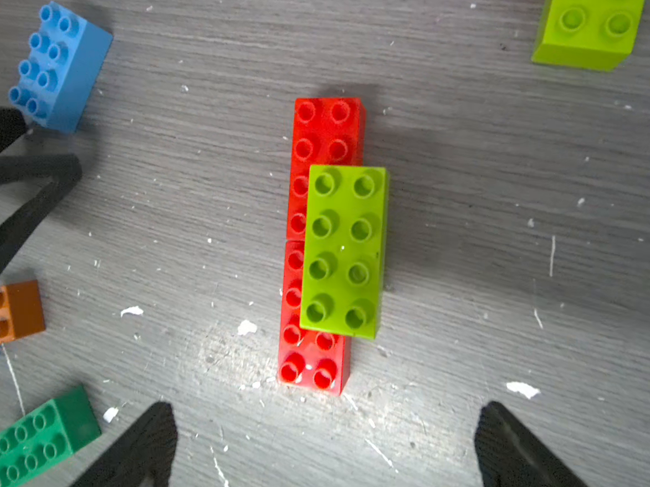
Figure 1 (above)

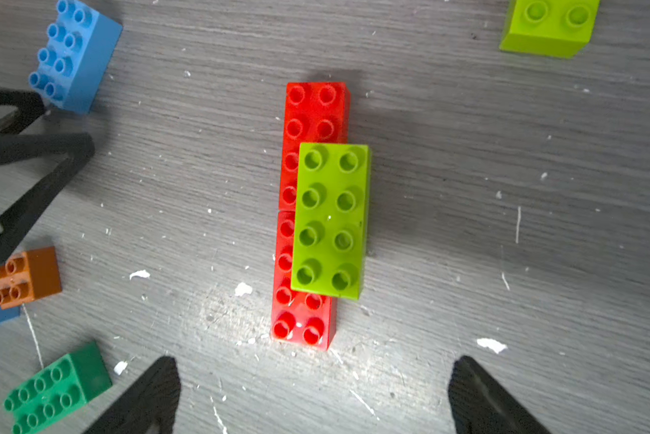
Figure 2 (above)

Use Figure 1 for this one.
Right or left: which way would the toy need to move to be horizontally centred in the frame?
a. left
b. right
b
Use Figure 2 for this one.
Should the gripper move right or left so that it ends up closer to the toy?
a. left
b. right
a
